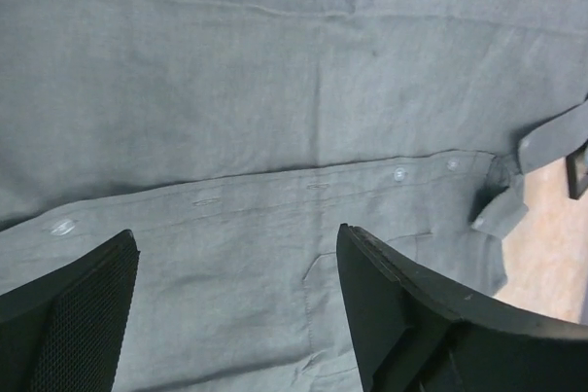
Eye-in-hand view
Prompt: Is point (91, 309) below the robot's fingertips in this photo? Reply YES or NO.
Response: YES.

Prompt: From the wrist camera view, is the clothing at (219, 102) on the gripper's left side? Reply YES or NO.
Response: YES.

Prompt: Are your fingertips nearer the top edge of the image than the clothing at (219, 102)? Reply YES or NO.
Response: NO.

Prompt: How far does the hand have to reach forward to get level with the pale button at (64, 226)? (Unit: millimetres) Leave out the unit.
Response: 49

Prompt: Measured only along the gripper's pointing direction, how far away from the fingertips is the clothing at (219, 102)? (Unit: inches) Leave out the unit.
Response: 5.2

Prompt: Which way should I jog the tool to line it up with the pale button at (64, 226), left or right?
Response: left

